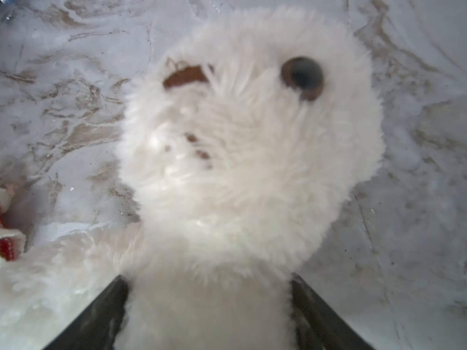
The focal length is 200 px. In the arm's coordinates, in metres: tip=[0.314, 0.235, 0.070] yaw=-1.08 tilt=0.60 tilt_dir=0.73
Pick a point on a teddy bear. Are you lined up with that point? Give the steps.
Teddy bear: at (234, 152)
Spot straight below the gripper: (217, 253)
Error right in the image ≈ 0.015 m
Error up in the image ≈ 0.054 m
Image right, in the arm's axes = (cos(yaw), sin(yaw)) = (cos(-1.08), sin(-1.08)) = (0.471, -0.882)
Image up, in the arm's axes = (-sin(yaw), cos(yaw)) = (0.882, 0.471)
Move = error right × image right + error up × image up = 0.015 × (0.471, -0.882) + 0.054 × (0.882, 0.471) = (0.055, 0.012) m
New position = tip + move = (0.314, 0.235) + (0.055, 0.012) = (0.369, 0.247) m
Length of the move = √(0.055² + 0.012²) = 0.056 m
Lined up (within 0.02 m)? 0.056 ≥ 0.02, so no
